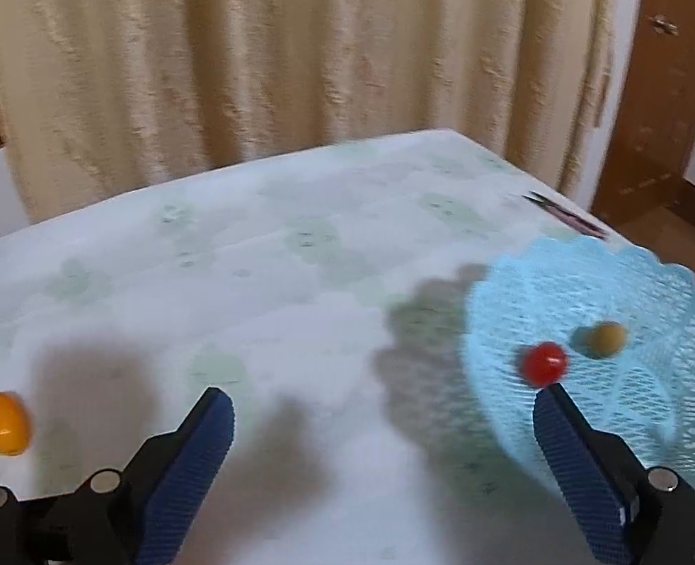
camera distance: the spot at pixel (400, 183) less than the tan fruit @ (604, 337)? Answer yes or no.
No.
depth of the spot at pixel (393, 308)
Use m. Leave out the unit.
0.310
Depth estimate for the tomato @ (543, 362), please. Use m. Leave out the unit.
0.239
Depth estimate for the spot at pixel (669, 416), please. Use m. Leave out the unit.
0.219
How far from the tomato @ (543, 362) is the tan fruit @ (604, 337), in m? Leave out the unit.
0.062
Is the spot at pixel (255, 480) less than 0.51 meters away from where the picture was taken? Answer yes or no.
Yes.
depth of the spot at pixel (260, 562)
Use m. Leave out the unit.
0.178
